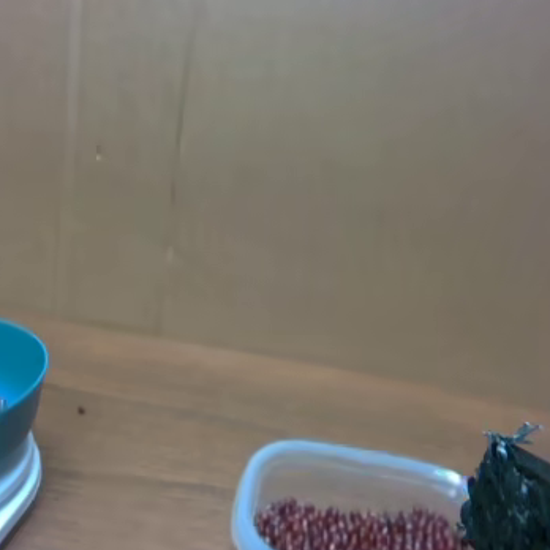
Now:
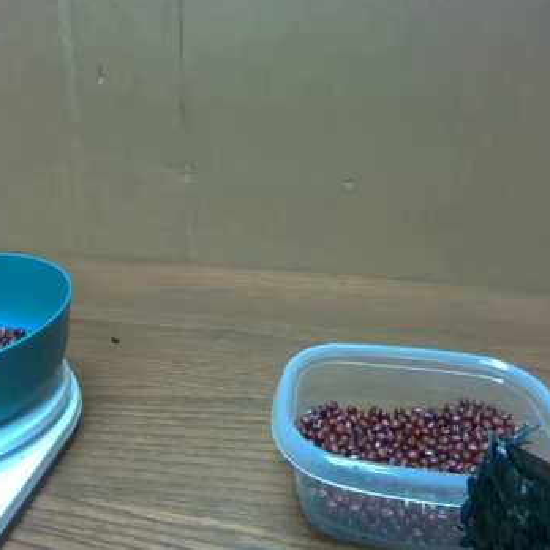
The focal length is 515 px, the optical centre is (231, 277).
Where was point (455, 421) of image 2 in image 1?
[408, 529]
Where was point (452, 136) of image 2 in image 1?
[422, 244]
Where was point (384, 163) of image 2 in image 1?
[358, 262]
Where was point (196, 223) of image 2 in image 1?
[174, 299]
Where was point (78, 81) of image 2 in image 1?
[76, 154]
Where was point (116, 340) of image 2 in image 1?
[82, 411]
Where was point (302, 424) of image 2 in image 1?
[260, 520]
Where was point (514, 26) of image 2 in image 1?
[481, 154]
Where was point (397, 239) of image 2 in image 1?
[365, 334]
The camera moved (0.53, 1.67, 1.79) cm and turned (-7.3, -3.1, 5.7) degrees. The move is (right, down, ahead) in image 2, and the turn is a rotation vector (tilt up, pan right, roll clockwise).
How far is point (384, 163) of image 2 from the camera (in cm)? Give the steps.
Match in image 1: (358, 262)
Lens distortion: small
Corrected for the turn = (358, 262) rotated by (7.3, 3.1, -5.7) degrees = (384, 181)
Parallax in y = 181 - 163 = 18 px
Pixels from centre = 181 - 277 = -96 px
Depth = (focal length * move down - pixels from centre * move ahead) / parallax = (515 * 1.67 - (-96) * 1.79) / 18 = (860.05 - (-171.84)) / 18 = 1031.89 / 18 = 57.3 cm
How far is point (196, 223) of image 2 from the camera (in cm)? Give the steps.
Match in image 1: (174, 299)
Lens distortion: small
Corrected for the turn = (174, 299) rotated by (7.3, 3.1, -5.7) degrees = (201, 238)
Parallax in y = 238 - 223 = 15 px
Pixels from centre = 238 - 277 = -39 px
Depth = (focal length * move down - pixels from centre * move ahead) / parallax = (515 * 1.67 - (-39) * 1.79) / 15 = (860.05 - (-69.81)) / 15 = 929.86 / 15 = 62.0 cm
